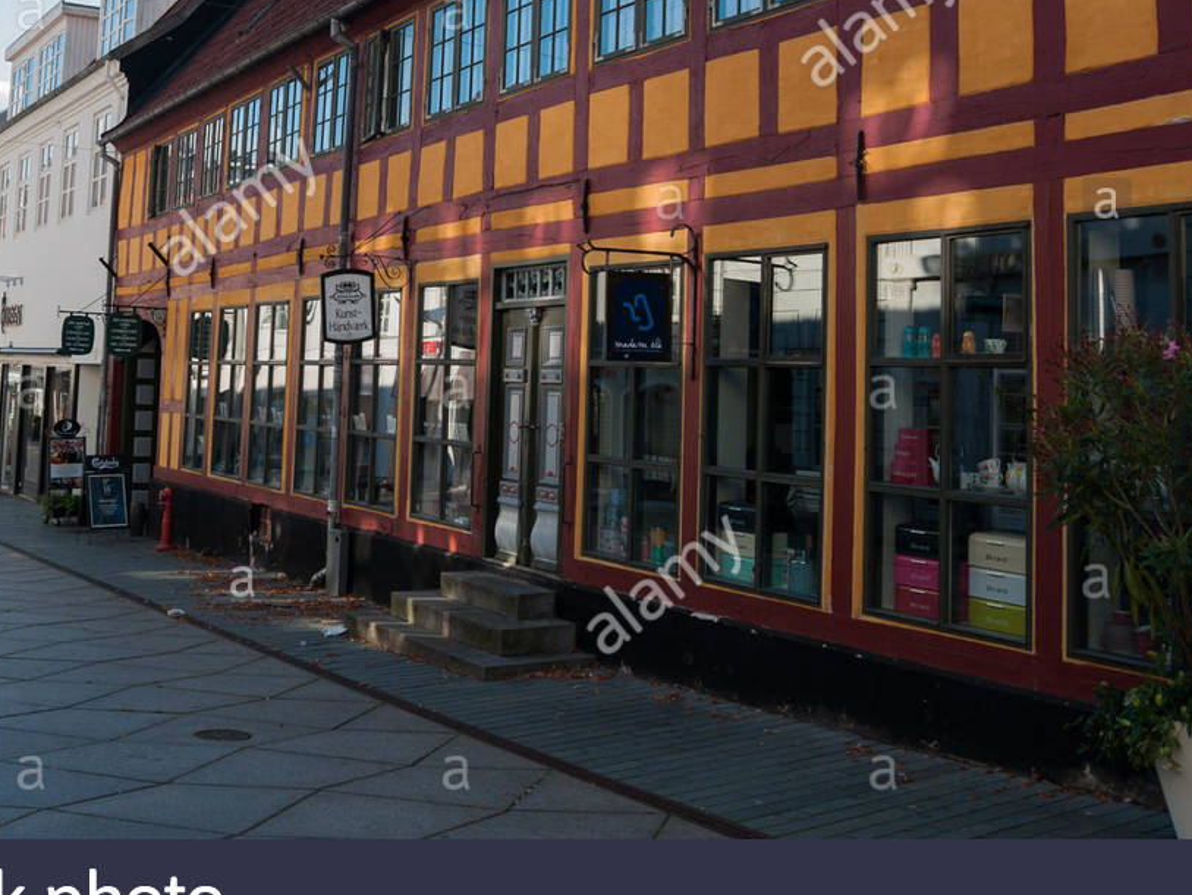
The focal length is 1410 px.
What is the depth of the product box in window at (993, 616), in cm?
758.2
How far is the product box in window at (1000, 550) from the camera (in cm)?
764.8
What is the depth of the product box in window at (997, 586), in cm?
761.3
